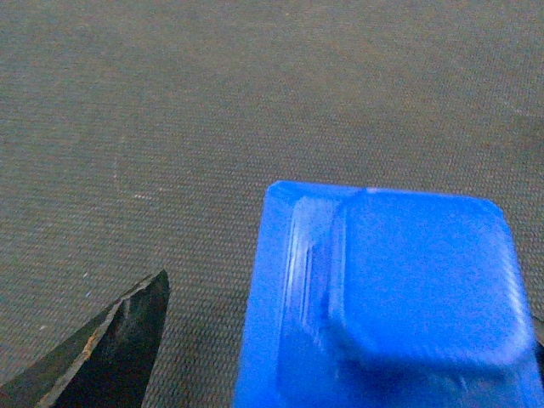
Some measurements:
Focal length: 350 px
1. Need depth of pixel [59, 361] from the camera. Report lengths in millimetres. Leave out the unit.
66
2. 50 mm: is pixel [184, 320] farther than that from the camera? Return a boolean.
true
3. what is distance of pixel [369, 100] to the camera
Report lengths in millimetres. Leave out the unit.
171
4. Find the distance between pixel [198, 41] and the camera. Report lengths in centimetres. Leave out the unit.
20
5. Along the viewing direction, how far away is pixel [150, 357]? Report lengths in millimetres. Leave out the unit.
91
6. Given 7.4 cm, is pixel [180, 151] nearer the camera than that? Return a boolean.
false
